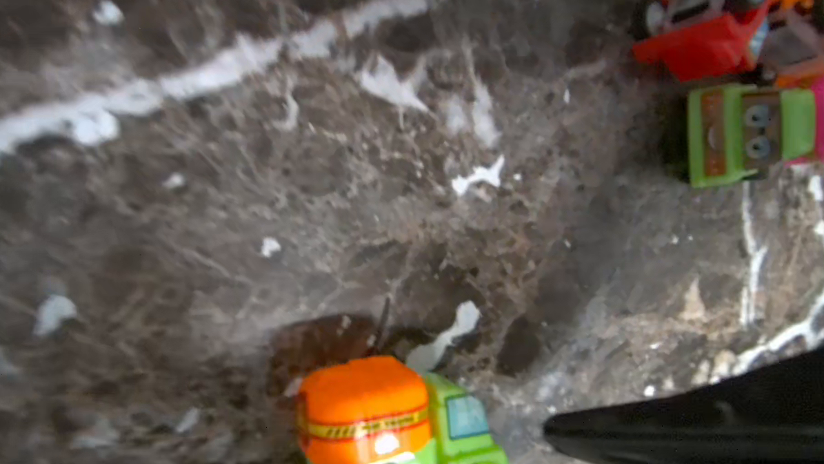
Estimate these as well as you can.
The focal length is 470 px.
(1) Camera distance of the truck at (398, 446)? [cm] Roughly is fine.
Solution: 10 centimeters
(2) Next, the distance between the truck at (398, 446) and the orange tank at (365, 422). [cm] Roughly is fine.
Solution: 1 centimeter
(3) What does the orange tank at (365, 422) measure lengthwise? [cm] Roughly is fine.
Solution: 3 centimeters
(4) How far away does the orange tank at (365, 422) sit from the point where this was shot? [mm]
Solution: 99 millimeters
